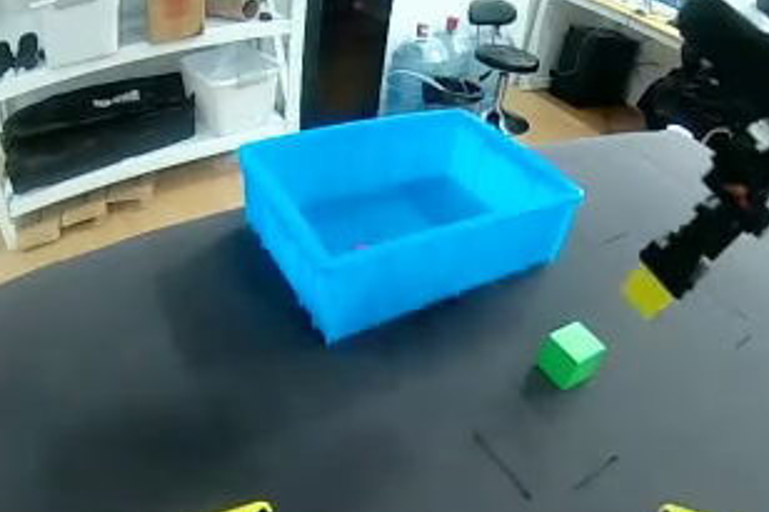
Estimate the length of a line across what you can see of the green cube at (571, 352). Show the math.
Real span ≈ 4.2 cm
Opposite edges: (547, 377), (591, 333)
Apparent span = √((591 − 547)² + (377 − 333)²) = 62 px
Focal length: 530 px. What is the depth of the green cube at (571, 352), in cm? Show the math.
Distance = focal length × real span ÷ apparent span = 530 × 4.2 ÷ 62 = 35.9 cm
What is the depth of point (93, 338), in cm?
29.8
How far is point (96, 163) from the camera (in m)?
1.383
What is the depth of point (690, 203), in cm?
60.4
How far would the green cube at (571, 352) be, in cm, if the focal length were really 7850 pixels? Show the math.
Distance = focal length × real span ÷ apparent span = 7850 × 4.2 ÷ 62 = 531.8 cm
